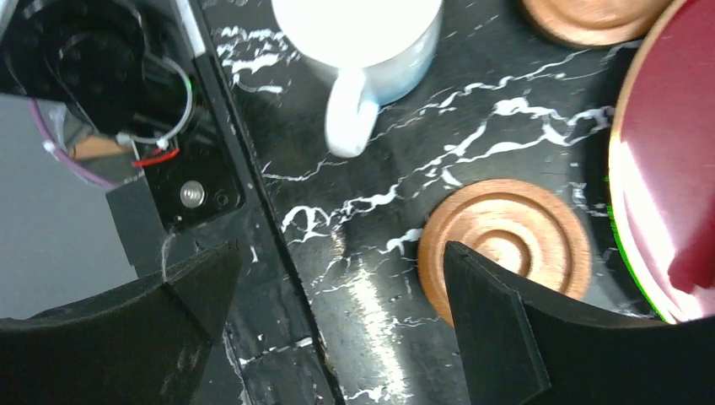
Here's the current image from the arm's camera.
- What's the forward offset of the red plate located at (661, 160) from the fingertips along the tool axis?
- 8.7 cm
- Does the end effector have to travel left to line up with the white mug? Answer yes or no.
- no
- how far in front of the tool tip is the white mug, along the approach
- 9.4 cm
